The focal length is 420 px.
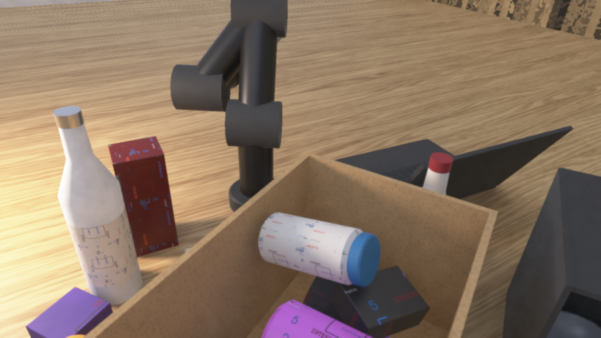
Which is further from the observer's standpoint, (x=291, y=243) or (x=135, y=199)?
(x=135, y=199)

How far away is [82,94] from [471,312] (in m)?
1.26

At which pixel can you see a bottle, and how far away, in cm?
[96, 214], 54.5 cm

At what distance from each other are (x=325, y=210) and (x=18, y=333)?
1.527 feet

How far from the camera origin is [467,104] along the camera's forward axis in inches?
53.33

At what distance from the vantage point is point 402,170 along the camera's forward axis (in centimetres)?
96.4

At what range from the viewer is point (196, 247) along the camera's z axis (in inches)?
16.74

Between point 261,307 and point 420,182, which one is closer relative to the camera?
point 261,307

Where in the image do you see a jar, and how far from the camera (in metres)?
[320, 249], 0.450 metres

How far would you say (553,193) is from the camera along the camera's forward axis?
0.54 metres

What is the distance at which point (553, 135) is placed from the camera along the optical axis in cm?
74.5

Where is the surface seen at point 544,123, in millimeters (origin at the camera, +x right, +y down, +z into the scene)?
(727, -135, 1243)

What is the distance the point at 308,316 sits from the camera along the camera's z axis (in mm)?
420

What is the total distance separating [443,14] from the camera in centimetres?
259.8

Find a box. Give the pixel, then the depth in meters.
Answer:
[145,193], 0.665 meters

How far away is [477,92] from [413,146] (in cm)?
54.0

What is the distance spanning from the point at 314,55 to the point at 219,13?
37.67 inches

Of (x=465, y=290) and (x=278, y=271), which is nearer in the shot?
(x=465, y=290)

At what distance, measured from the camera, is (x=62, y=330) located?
55.5cm

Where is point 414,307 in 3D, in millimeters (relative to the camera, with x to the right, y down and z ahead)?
(127, 155, 466)
